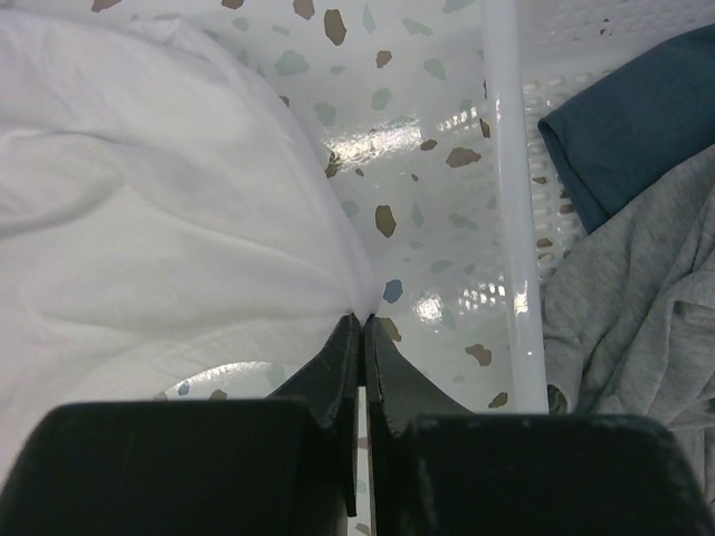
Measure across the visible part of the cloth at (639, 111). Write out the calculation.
Actual size ≈ 6.3 cm
Opposite edges: (613, 72), (675, 165)
Apparent size = √((675 − 613)² + (165 − 72)²) = 112 px
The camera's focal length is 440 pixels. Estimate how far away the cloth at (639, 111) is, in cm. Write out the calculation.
Distance from the camera = focal length × actual size ÷ apparent size = 440 × 6.3 ÷ 112 = 24.8 cm
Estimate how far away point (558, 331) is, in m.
0.26
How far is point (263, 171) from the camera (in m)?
0.26
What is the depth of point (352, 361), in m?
0.10
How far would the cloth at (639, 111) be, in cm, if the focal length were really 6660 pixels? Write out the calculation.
Distance from the camera = focal length × actual size ÷ apparent size = 6660 × 6.3 ÷ 112 = 374.6 cm
